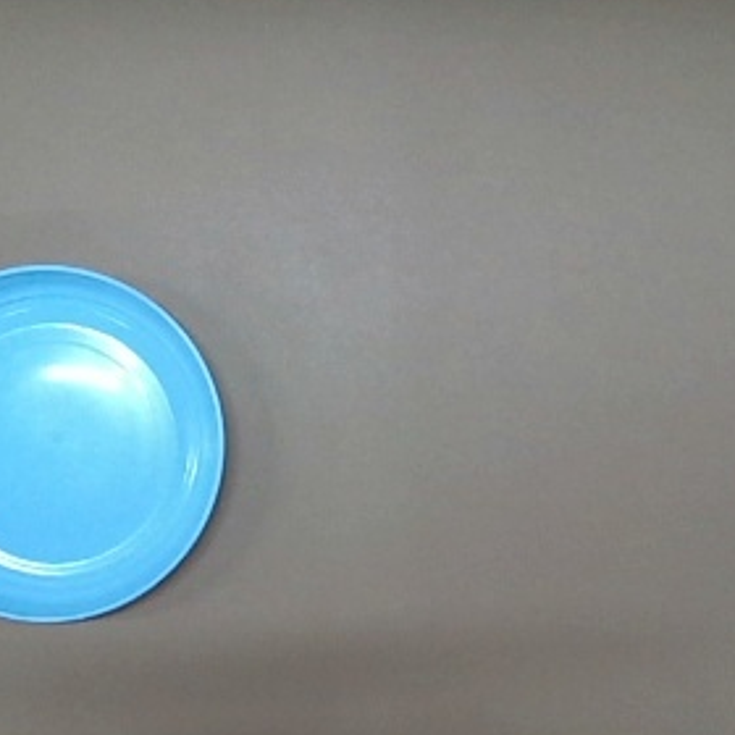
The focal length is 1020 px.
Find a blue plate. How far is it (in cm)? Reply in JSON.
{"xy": [45, 423], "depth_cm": 57.7}
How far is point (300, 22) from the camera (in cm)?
58.5
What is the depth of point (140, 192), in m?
0.585
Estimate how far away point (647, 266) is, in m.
0.589
